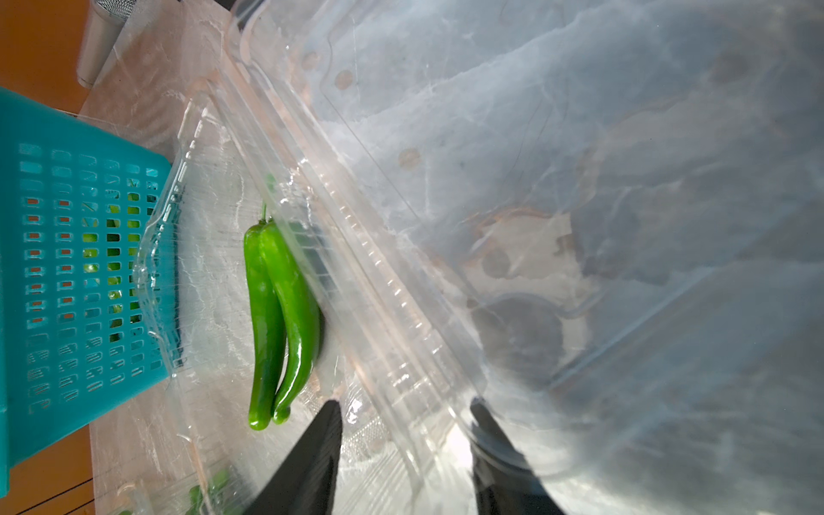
**Question:** What's the left-right and up-down distance between where the gripper is pointing and the teal basket located at <84, 183>?
[A] 24.0 cm to the right, 3.4 cm down
[B] 24.0 cm to the left, 3.4 cm down
[C] 24.0 cm to the right, 3.4 cm up
[D] 24.0 cm to the left, 3.4 cm up
**Answer:** [D]

**Question:** Where does the container located at <539, 181> sit laterally compared with the fingertips?
[A] 4.8 cm to the right
[B] 4.8 cm to the left
**Answer:** [A]

**Question:** Tell me whether the pepper located at <267, 315> is left or right of the end effector.
[A] right
[B] left
**Answer:** [B]

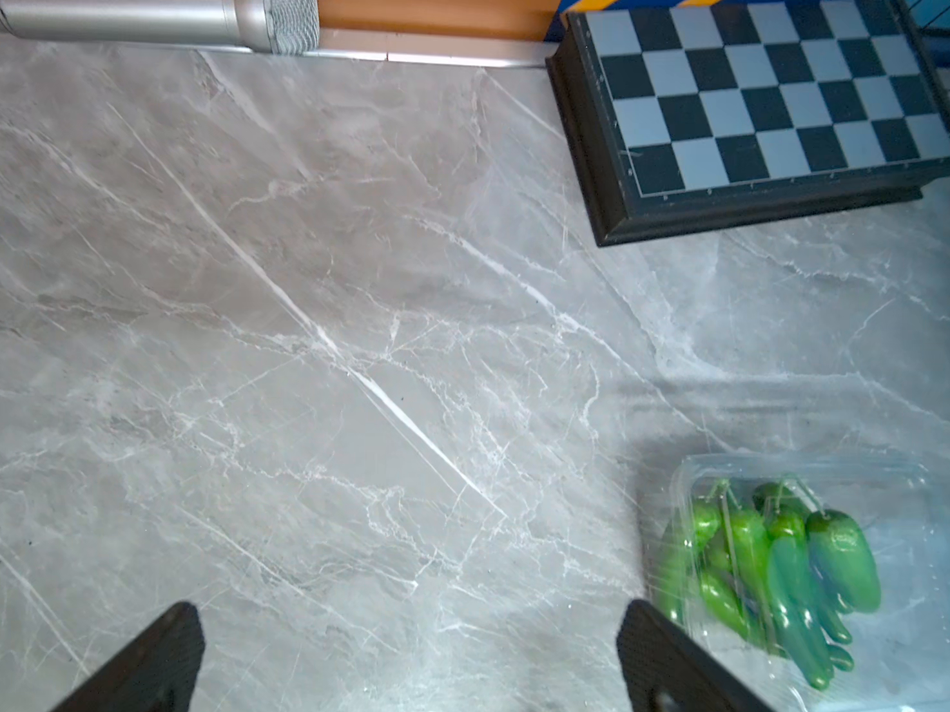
**Question:** What's the left-right and up-down distance between where the gripper is pointing and the container located at <927, 669>?
[A] 35.6 cm to the left, 21.5 cm up
[B] 35.6 cm to the left, 21.5 cm down
[C] 35.6 cm to the right, 21.5 cm up
[D] 35.6 cm to the right, 21.5 cm down
**Answer:** [D]

**Question:** Where does the pepper located at <842, 554> sit laterally compared with the fingertips?
[A] 23.4 cm to the left
[B] 23.4 cm to the right
**Answer:** [B]

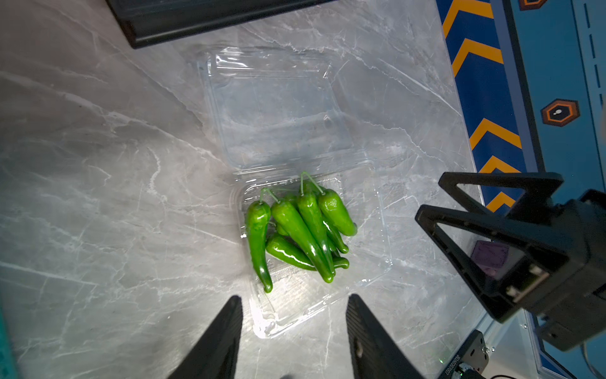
**Question:** What's the left-right and up-down distance between where the gripper is pointing and the container located at <285, 123>?
[A] 1.4 cm to the left, 3.5 cm up
[B] 1.4 cm to the left, 3.5 cm down
**Answer:** [A]

**Question:** Where does the pepper located at <259, 212> sit laterally compared with the fingertips?
[A] 3.5 cm to the left
[B] 3.5 cm to the right
**Answer:** [A]

